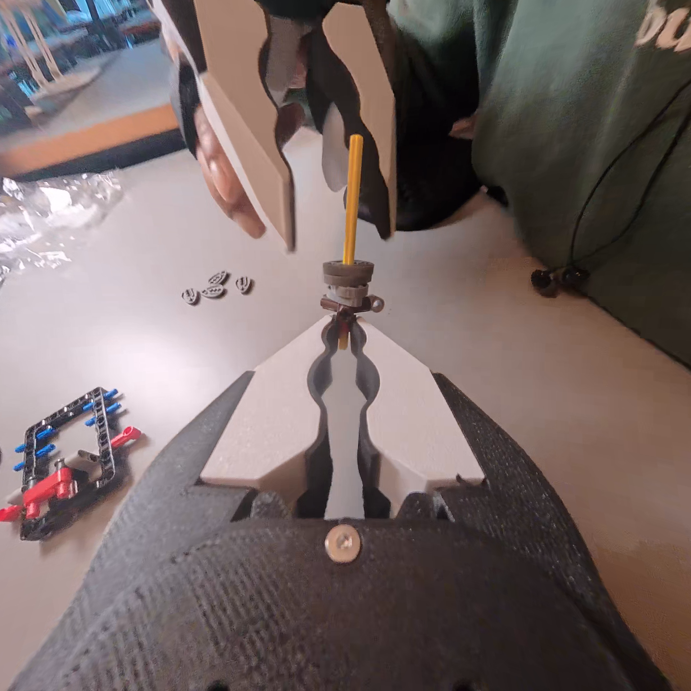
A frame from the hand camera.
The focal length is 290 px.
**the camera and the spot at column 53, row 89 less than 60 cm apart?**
no

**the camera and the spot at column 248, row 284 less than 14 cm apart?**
no

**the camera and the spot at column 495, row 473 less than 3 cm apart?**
no

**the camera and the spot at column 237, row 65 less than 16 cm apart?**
yes

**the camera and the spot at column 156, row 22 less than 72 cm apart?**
no

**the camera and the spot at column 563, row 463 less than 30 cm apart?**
yes

